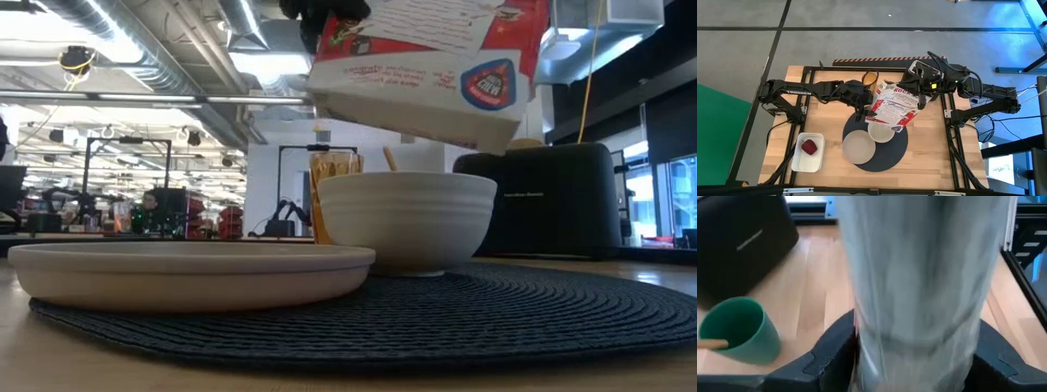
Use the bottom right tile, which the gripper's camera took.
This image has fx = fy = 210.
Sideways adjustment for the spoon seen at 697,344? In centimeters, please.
20.6 centimeters to the left.
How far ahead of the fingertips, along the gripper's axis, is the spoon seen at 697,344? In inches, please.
Approximately 3.7 inches.
